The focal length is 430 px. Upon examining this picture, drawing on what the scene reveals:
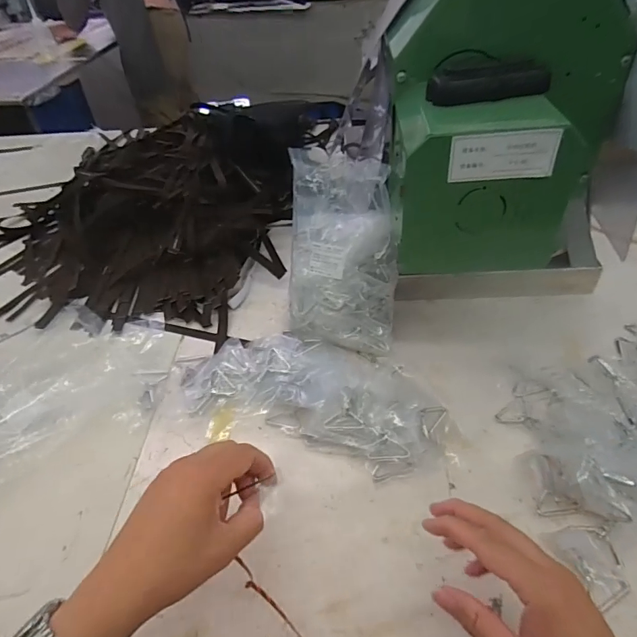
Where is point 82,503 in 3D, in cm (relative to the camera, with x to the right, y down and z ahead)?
(-25.6, 20.1, 46.8)

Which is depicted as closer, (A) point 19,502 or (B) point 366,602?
(B) point 366,602

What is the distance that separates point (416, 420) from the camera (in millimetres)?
494

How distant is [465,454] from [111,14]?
6.840ft

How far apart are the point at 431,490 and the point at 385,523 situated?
60mm

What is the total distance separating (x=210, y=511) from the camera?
32.0 centimetres

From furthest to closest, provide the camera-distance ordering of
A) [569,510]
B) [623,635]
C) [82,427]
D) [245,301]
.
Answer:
[245,301] > [82,427] > [569,510] > [623,635]

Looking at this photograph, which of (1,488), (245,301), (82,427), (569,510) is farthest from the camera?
(245,301)

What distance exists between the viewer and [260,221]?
0.755 metres

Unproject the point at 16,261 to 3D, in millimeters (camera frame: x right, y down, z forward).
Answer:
(-572, -108, 815)

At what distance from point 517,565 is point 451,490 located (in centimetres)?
15.4

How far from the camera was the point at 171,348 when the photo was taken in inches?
24.81

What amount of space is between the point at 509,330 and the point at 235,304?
0.415 meters

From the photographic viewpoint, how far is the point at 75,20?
1.685 meters

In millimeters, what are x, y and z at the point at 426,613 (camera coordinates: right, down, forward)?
(93, 256, 373)

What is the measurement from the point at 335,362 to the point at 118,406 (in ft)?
0.938

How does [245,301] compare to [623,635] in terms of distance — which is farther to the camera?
[245,301]

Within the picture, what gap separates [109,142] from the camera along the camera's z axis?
3.857 ft

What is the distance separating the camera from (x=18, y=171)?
117.0 cm

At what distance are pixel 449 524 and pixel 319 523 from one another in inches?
5.81

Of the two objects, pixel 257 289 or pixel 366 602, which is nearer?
pixel 366 602

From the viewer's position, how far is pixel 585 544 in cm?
38.8

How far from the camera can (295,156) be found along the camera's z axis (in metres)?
0.569
